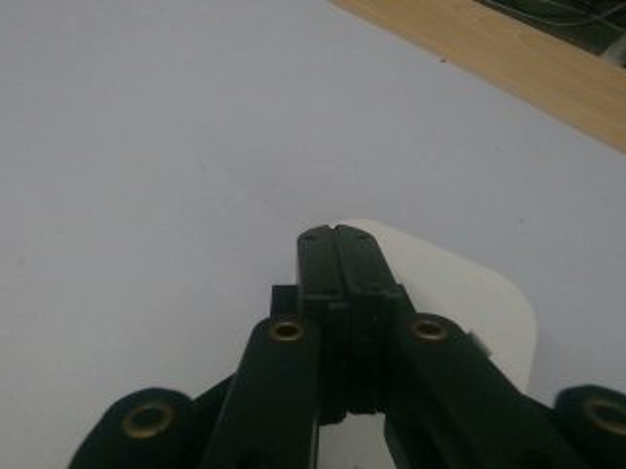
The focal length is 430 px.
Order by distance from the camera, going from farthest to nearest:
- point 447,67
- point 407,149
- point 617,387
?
point 447,67
point 407,149
point 617,387

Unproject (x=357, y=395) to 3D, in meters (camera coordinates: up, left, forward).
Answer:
(-0.029, -0.008, 0.077)

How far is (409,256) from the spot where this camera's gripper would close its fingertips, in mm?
30

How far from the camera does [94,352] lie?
13.6cm

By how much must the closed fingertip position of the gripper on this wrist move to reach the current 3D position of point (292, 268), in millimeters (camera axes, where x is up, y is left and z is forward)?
(-6, 10, 44)

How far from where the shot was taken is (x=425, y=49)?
0.767 feet

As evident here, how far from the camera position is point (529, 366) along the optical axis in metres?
0.113

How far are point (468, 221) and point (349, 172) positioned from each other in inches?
2.06

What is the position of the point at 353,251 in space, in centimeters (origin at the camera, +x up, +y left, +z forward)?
(-0.4, -0.8, 9.2)

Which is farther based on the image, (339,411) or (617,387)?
(617,387)

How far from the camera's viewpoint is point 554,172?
190 millimetres

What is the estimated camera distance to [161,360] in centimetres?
13.6

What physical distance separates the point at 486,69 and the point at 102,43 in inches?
8.03

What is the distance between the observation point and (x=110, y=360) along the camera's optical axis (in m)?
0.135

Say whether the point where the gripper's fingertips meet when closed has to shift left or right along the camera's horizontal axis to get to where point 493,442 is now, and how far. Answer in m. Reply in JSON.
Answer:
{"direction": "right", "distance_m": 0.018}

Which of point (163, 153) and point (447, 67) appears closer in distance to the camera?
point (163, 153)

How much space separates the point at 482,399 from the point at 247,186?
136mm

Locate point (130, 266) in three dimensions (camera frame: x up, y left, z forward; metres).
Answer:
(-0.012, 0.067, 0.152)

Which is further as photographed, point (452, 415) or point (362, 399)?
point (362, 399)

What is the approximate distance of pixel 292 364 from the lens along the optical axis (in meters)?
0.061

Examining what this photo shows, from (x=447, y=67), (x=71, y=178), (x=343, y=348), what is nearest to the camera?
(x=343, y=348)

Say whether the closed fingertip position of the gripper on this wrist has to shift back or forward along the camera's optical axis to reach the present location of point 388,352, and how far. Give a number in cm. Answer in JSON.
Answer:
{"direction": "back", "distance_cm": 4.1}

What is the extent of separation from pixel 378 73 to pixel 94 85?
14.1 cm

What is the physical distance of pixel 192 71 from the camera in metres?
0.211

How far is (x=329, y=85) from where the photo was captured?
0.693 feet

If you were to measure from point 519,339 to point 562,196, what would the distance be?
0.311 feet

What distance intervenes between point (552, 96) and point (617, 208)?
0.074 meters
